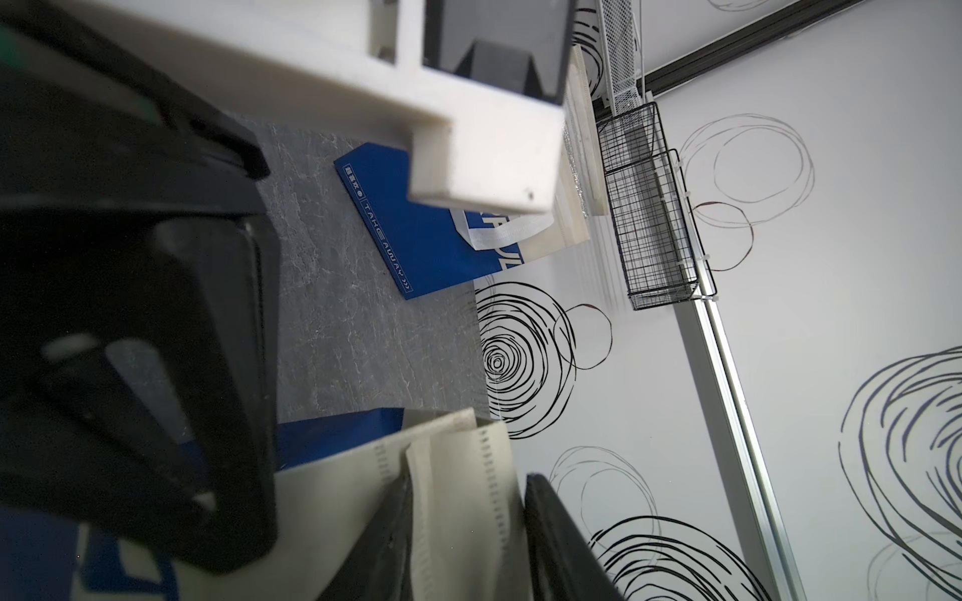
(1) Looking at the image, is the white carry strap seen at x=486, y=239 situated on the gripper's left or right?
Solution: right
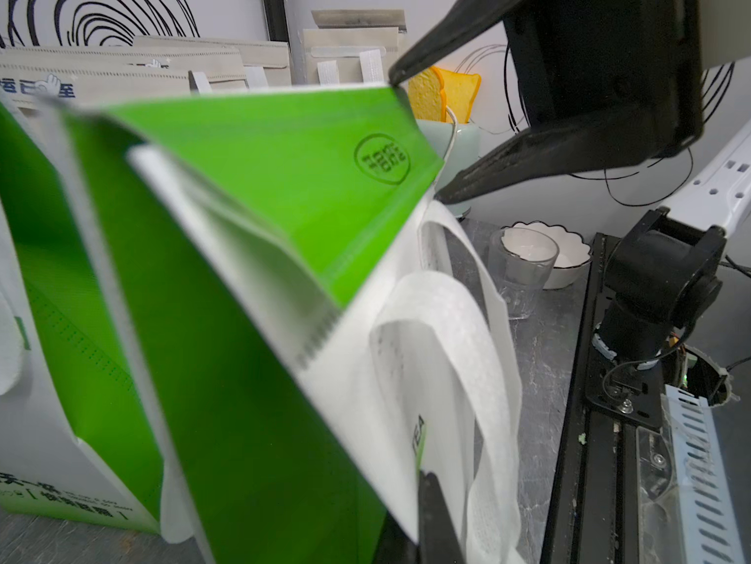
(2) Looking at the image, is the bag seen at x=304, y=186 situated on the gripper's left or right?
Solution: left
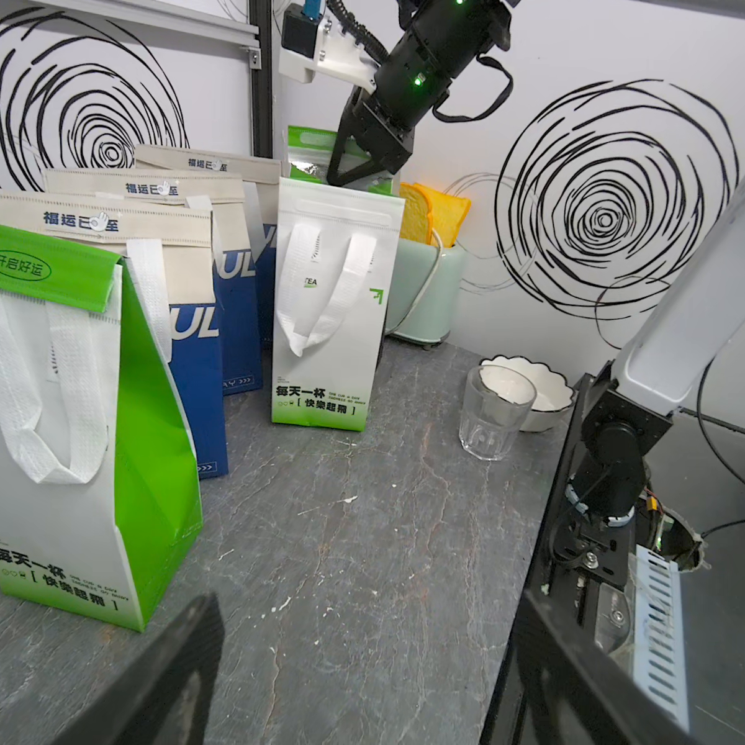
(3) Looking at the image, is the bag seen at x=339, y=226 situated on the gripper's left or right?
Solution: left
